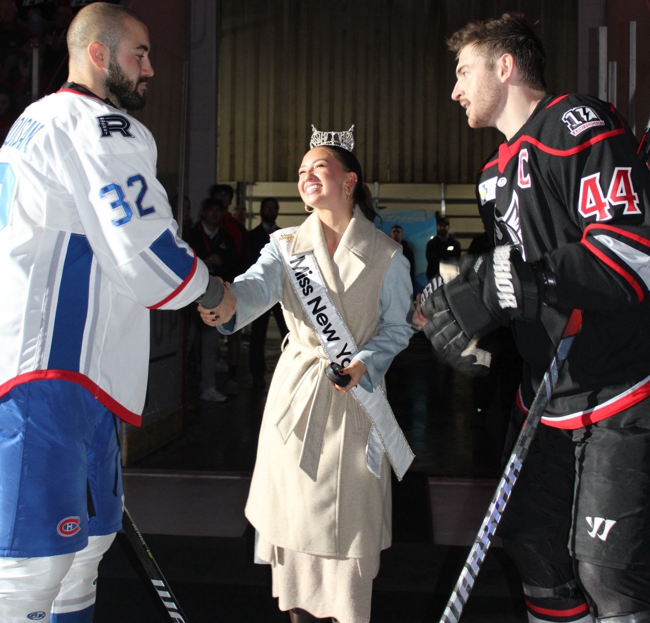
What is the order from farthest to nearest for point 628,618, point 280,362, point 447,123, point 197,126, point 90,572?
point 447,123 > point 197,126 > point 280,362 > point 90,572 > point 628,618

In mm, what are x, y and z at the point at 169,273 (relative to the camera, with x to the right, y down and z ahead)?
(-376, -92, 1778)

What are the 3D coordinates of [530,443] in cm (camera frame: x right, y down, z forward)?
(52, 33, 185)

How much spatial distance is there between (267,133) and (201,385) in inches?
298

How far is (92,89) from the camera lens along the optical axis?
1.90 meters

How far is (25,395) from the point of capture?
169cm

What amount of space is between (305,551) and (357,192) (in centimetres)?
117

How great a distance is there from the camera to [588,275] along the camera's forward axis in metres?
1.53

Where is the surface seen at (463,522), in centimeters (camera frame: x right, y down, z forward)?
(66, 100, 348)

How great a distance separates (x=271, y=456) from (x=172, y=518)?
1.46m

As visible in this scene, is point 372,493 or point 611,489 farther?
point 372,493

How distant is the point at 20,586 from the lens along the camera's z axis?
1.68 m

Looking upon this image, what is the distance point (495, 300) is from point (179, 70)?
11.9ft

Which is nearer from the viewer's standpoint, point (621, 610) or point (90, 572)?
point (621, 610)

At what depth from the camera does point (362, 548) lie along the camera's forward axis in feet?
7.18

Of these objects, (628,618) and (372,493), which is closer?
(628,618)

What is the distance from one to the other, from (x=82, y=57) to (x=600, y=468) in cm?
163

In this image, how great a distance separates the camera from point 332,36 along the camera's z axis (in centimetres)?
1228

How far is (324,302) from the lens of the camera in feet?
7.35

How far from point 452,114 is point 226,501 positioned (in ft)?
33.6

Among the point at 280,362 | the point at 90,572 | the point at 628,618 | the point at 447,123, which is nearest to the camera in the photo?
the point at 628,618

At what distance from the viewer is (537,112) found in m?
1.79

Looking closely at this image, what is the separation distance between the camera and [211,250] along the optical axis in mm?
5910
